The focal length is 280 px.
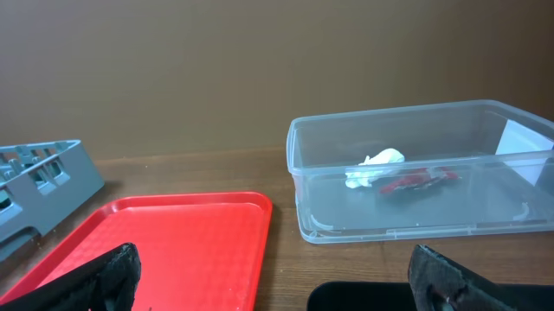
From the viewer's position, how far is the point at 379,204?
32.8 centimetres

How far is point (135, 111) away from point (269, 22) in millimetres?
365

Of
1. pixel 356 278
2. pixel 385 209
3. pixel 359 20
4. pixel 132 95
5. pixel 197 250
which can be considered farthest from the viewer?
pixel 132 95

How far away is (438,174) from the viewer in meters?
0.297

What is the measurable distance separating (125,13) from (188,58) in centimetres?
14.4

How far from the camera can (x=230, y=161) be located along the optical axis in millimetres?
599

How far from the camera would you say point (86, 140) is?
69.8 centimetres

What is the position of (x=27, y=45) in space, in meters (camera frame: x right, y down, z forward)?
(-0.536, -0.238, 0.604)

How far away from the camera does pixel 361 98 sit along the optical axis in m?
0.568

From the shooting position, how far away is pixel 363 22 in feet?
1.651

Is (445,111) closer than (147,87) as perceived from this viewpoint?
Yes

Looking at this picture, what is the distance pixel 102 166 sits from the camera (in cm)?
68.2

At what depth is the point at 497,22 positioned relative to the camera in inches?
18.73

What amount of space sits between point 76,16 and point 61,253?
1.525 ft

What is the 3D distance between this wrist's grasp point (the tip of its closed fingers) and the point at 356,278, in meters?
0.244

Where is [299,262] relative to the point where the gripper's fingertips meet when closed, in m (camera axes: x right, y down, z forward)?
(0.031, 0.093, 0.237)

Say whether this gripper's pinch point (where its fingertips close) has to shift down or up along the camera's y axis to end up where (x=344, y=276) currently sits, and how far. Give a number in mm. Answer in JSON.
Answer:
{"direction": "down", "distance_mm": 98}

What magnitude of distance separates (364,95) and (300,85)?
0.427 feet

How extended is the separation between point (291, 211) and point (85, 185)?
1.347 ft

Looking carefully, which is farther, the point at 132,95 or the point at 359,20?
the point at 132,95

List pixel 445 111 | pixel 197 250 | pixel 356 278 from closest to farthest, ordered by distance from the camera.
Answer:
1. pixel 356 278
2. pixel 197 250
3. pixel 445 111

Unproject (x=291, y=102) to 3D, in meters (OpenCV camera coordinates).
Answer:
(0.036, -0.110, 0.591)

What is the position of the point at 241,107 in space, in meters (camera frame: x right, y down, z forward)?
(-0.070, -0.102, 0.611)

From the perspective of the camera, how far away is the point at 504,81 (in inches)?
20.38

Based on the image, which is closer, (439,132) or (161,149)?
(439,132)

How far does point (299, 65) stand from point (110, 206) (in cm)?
43.0

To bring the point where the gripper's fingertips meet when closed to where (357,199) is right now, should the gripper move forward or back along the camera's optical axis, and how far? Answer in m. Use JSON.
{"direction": "forward", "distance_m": 0.232}
